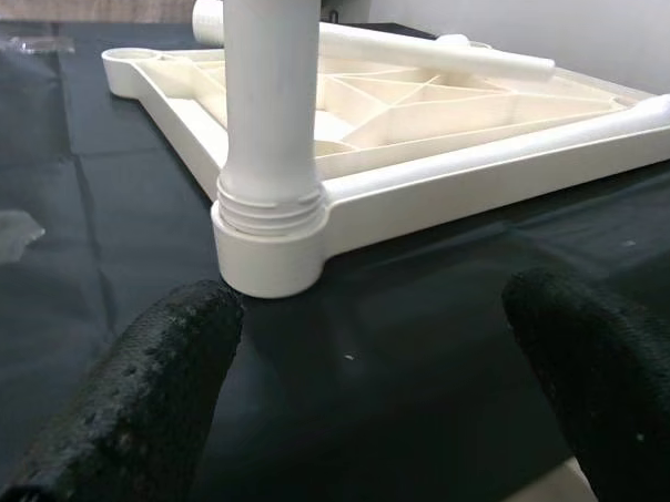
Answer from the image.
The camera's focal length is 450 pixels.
Please identify which of the spot at column 630, row 434 and the spot at column 22, row 439 is nearest the camera. Tell me briefly.
=> Going with the spot at column 630, row 434.
Please identify which of the spot at column 13, row 182 and the spot at column 318, row 428 is nearest the camera. Tell me briefly.
=> Going with the spot at column 318, row 428.
Please identify which of the spot at column 173, row 462 and the spot at column 327, row 195 is nearest the camera. Tell me briefly.
=> Going with the spot at column 173, row 462.
